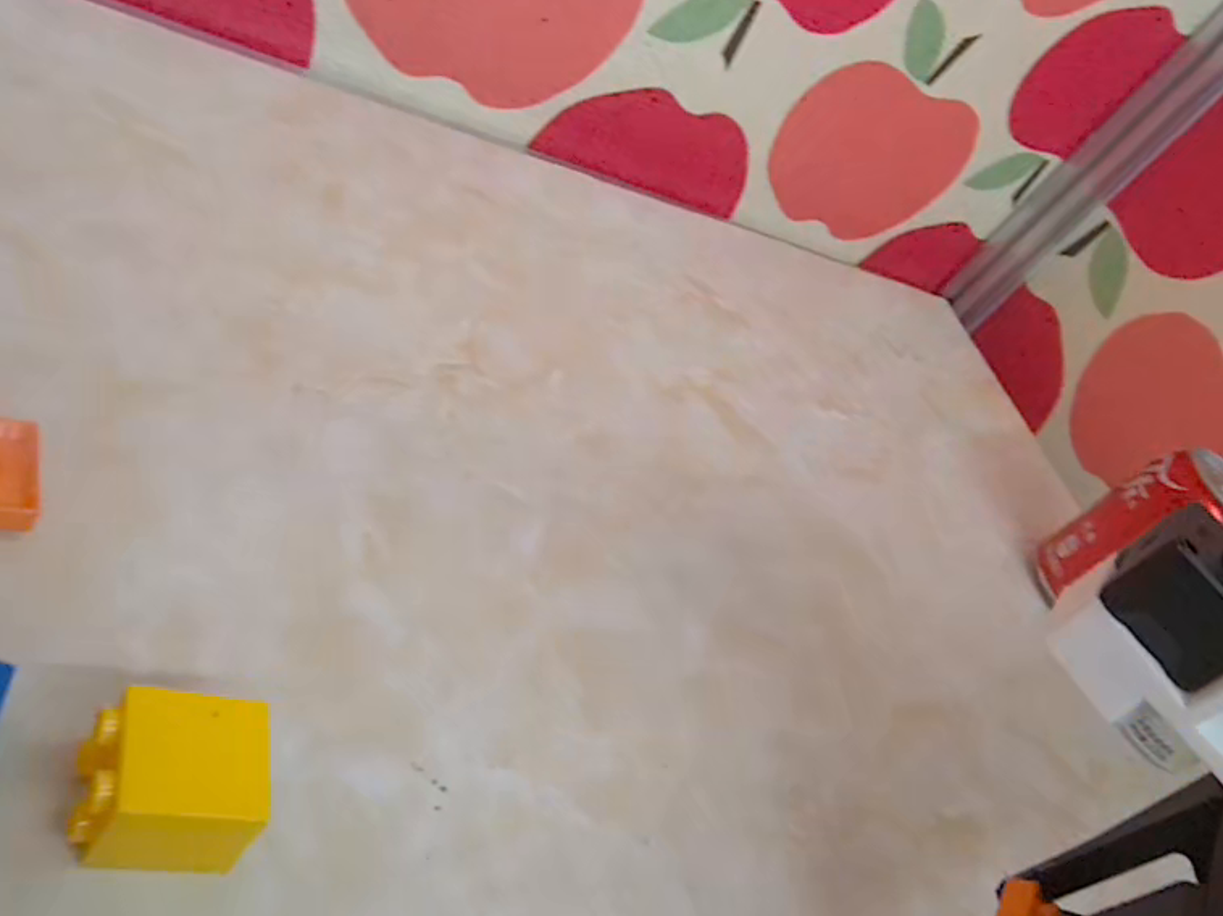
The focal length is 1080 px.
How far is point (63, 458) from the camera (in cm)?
34.7
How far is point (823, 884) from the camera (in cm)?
41.7
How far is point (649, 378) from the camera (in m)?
0.573
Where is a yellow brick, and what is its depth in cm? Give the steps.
Location: (178, 752)
Edges: (80, 770), (270, 797)
Size in the image = sqrt((270 - 80)^2 + (797 - 770)^2) = 192 px
Actual size: about 4.7 cm
Depth = focal length * actual size / size in the image = 1080 * 4.7 / 192 = 26.4 cm
